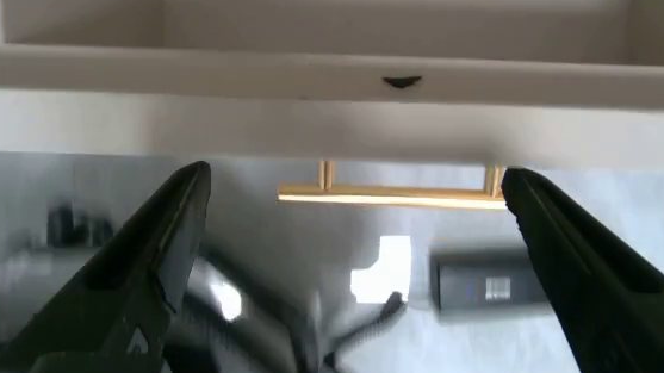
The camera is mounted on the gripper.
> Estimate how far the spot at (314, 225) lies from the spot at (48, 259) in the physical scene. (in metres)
0.391 metres
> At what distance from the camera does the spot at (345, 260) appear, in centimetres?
72.2 centimetres
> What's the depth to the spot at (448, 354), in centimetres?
77.2 centimetres
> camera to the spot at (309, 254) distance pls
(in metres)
0.719 metres
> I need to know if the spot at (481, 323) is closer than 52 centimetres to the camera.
No
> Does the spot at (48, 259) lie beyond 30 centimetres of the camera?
Yes
